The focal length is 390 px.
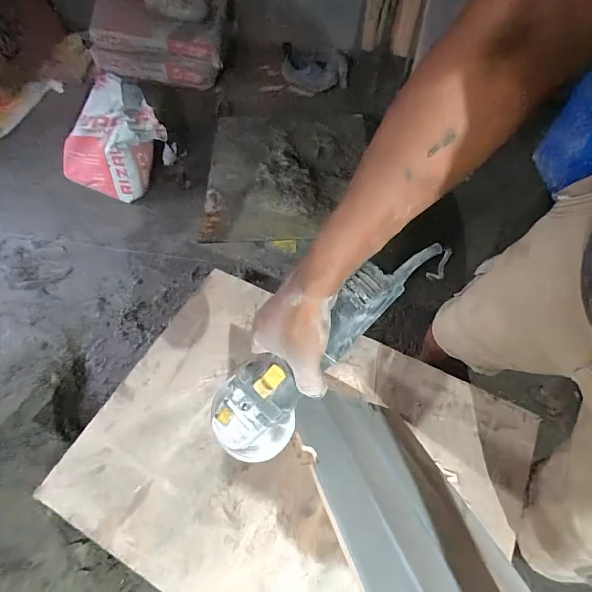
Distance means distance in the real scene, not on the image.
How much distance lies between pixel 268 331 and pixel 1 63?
2.40 m

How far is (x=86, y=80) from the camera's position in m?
2.11

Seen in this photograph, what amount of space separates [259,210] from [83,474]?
0.72m

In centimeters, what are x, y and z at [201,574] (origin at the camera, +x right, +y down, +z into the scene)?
(-15.5, 45.5, 63.2)

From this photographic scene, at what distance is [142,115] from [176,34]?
63.7cm

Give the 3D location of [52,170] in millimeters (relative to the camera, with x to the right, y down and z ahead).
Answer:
(-1132, -582, 1802)

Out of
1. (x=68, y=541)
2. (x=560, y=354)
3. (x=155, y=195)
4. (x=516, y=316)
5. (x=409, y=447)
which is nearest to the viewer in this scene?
(x=560, y=354)

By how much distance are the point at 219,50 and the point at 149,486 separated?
1962mm

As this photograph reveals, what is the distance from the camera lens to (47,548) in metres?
0.85

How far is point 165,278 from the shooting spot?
53.13 inches

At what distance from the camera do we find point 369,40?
6.530 feet

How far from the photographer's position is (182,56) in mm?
1878

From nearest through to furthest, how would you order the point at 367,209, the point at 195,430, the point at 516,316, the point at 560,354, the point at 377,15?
the point at 367,209 < the point at 560,354 < the point at 516,316 < the point at 195,430 < the point at 377,15

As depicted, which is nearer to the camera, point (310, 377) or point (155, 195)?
point (310, 377)

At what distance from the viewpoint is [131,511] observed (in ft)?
2.22

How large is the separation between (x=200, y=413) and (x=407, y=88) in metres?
0.67

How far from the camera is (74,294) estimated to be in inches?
52.29

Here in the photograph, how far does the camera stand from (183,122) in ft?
5.44

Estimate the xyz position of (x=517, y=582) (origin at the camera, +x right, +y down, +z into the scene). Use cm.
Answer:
(27.4, 35.4, 47.8)

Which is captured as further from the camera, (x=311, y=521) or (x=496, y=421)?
(x=496, y=421)

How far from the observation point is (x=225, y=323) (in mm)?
883

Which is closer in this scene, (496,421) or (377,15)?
(496,421)

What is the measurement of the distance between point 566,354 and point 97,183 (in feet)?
5.29
